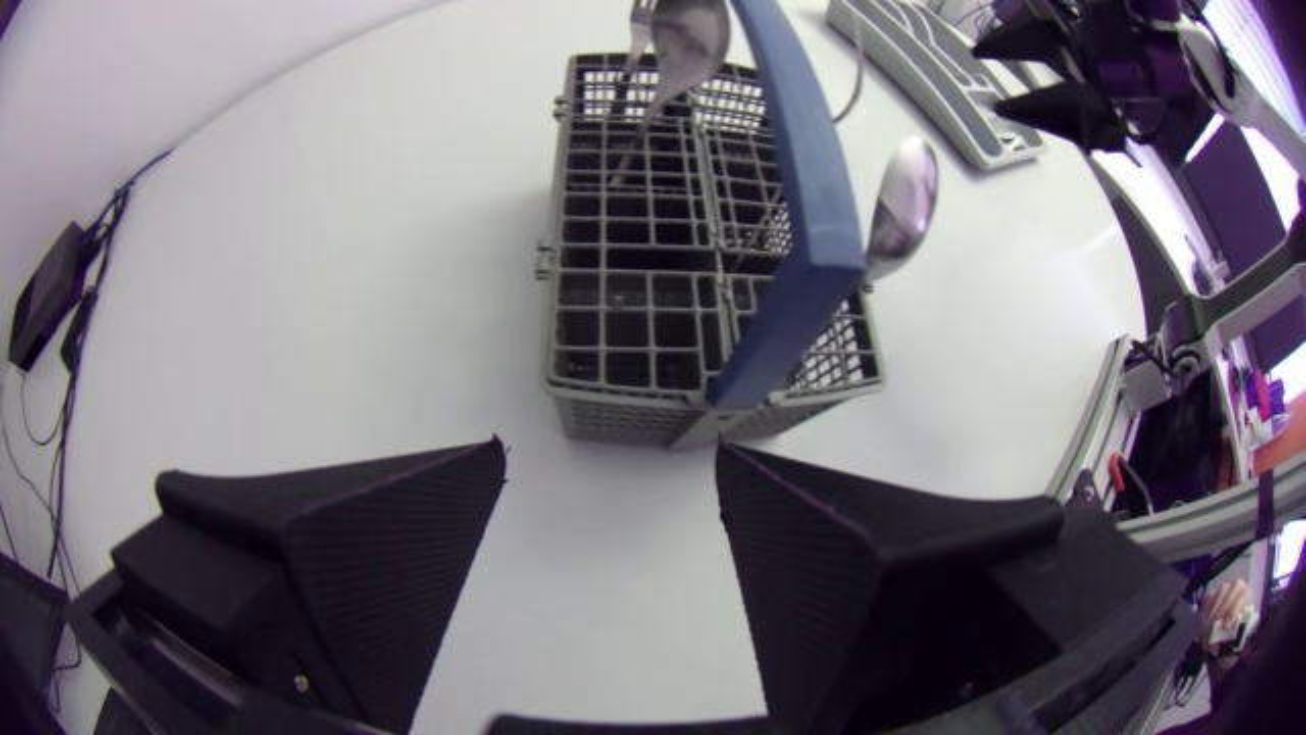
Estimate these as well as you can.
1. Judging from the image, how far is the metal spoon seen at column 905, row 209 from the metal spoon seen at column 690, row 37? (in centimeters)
About 12.1 centimetres
